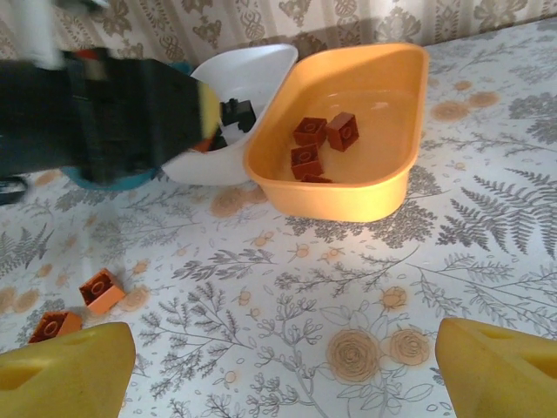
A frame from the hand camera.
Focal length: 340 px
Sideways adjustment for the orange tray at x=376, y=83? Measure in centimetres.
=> For the fingers to line up with the orange tray at x=376, y=83, the hand should shift 12.7 cm to the right.
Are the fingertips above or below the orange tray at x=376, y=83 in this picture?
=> The fingertips appear below the orange tray at x=376, y=83 in the picture.
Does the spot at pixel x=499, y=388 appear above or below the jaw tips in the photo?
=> The spot at pixel x=499, y=388 appears below the jaw tips in the photo.
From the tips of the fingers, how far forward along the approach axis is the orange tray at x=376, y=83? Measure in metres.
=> Depth-wise, along the approach, the orange tray at x=376, y=83 lies in front of the fingers by 0.400 m.
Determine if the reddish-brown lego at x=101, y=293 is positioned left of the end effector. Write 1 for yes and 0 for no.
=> 1
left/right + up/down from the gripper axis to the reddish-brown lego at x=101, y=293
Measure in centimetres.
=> In the tool frame, pointing the fingers straight at the reddish-brown lego at x=101, y=293 calls for a shift of 17.7 cm to the left and 14.5 cm down.
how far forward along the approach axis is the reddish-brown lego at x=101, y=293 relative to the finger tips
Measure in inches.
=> The remaining forward travel before the fingers are even with the reddish-brown lego at x=101, y=293 is 7.8 in.
